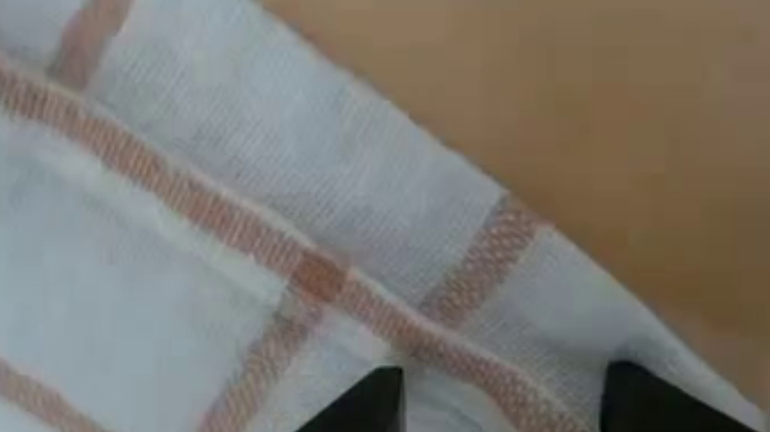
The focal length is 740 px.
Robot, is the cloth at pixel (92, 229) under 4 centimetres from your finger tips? No
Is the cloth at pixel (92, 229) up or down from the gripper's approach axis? Up
